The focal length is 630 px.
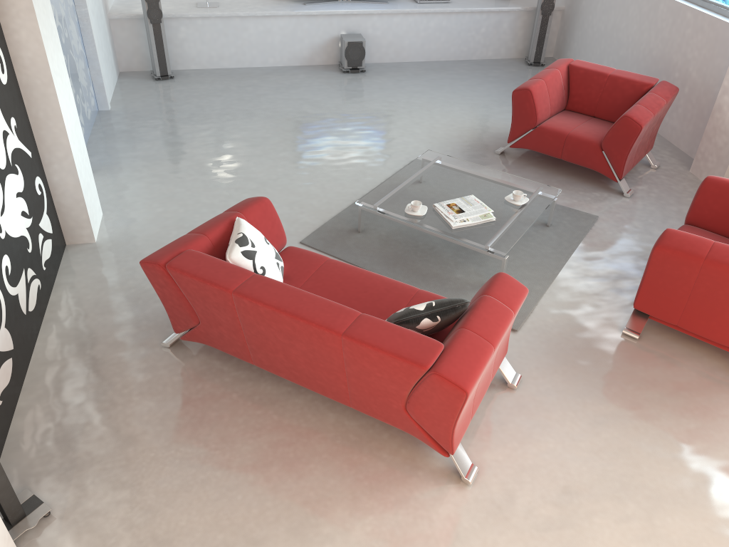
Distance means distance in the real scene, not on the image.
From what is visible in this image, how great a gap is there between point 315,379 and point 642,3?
18.6 feet

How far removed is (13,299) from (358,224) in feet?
7.60

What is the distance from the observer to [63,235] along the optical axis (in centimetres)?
445

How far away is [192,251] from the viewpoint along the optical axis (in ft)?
10.5

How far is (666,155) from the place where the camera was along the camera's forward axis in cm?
604

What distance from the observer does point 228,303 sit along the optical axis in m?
3.04

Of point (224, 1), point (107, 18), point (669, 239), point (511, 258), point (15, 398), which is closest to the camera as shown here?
point (15, 398)

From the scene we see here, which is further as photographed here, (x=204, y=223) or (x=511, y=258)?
(x=511, y=258)

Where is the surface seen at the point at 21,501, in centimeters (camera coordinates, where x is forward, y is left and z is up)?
(281, 153, -101)

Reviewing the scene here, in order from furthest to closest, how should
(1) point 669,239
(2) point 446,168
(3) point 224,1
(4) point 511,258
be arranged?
(3) point 224,1
(2) point 446,168
(4) point 511,258
(1) point 669,239

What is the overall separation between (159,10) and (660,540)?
6.69 meters

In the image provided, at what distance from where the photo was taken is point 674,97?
5.50 metres

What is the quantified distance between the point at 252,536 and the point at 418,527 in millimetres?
735

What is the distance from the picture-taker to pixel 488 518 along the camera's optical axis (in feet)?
9.40

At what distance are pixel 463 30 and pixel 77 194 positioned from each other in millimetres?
5475

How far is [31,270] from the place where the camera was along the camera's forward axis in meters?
3.74

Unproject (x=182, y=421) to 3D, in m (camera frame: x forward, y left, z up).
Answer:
(3.26, 0.94, -0.76)

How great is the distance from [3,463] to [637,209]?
4747 millimetres

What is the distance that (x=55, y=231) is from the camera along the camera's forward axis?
4.28 m

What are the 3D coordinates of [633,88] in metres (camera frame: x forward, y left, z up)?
(5.56, -2.37, 1.63)

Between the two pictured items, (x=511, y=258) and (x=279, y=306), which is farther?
(x=511, y=258)

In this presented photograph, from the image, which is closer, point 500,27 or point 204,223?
point 204,223

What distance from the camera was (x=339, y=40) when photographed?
772cm
